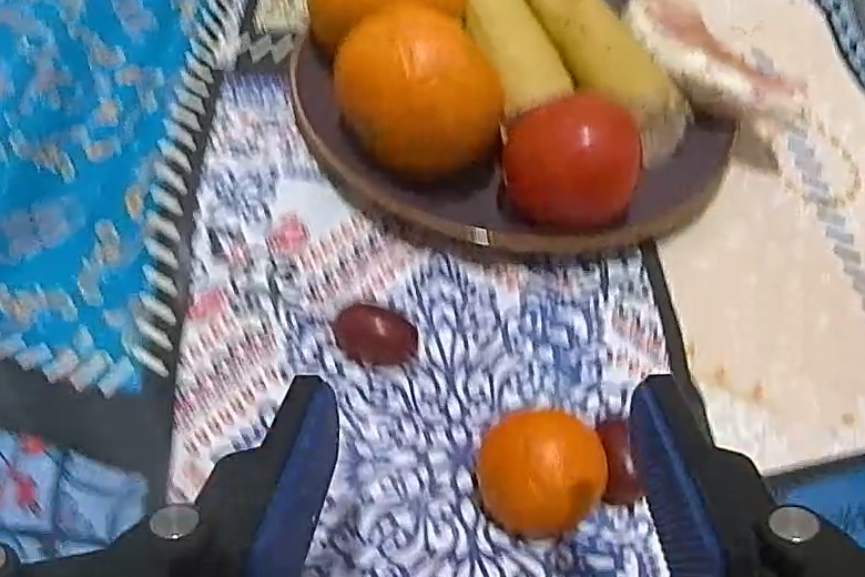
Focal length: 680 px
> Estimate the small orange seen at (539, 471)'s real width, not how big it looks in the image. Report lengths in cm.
3.6cm
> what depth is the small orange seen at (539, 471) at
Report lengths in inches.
6.7in
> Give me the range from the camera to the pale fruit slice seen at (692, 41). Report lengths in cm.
29.0cm
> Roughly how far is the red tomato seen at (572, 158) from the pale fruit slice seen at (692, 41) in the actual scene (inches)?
4.4in
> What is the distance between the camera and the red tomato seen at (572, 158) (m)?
0.221m
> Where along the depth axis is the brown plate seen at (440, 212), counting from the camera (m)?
0.239m
